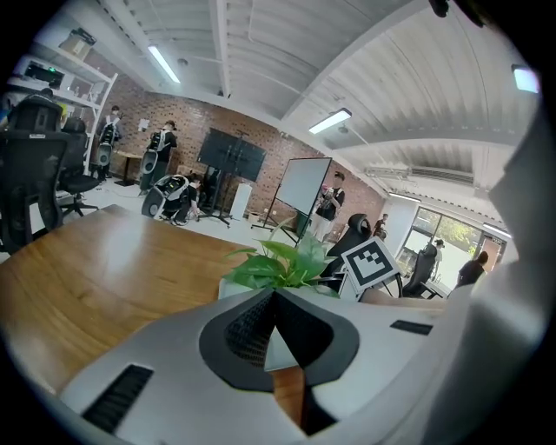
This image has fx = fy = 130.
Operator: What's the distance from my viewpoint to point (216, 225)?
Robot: about 2.32 meters
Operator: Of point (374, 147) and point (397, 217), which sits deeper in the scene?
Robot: point (397, 217)
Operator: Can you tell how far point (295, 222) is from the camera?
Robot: about 3.84 meters
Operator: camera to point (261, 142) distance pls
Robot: about 3.00 meters
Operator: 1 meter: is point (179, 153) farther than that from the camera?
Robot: yes
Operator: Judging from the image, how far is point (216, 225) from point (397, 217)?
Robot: about 5.79 meters
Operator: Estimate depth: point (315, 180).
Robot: about 1.86 meters
